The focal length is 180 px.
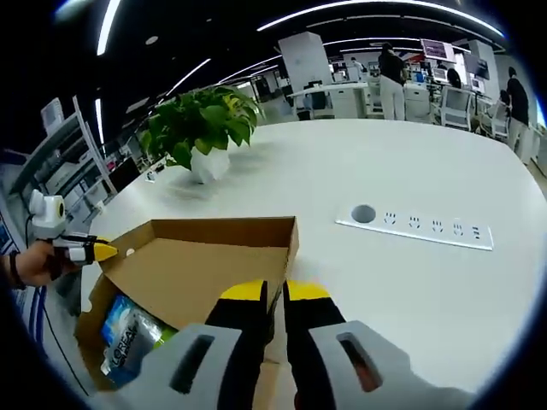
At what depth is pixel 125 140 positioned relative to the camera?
404.6 cm

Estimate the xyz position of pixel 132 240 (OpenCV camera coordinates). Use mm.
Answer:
(-270, 74, 260)

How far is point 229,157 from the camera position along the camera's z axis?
0.674 m

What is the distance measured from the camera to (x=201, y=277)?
180mm

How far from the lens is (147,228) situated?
290 mm

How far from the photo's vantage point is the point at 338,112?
2.496 metres

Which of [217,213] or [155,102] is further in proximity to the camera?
[155,102]

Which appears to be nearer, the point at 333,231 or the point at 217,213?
the point at 333,231

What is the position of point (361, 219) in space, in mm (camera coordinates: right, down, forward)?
(135, 27, 255)

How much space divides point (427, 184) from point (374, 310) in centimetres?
26.8

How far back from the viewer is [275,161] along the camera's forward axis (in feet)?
1.664

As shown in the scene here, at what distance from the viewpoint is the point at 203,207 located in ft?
1.384

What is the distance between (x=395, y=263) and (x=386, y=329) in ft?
0.281

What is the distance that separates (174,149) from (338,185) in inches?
14.69

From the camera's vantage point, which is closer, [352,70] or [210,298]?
[210,298]

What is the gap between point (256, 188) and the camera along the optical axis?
419mm

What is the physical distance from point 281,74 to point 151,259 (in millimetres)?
5953
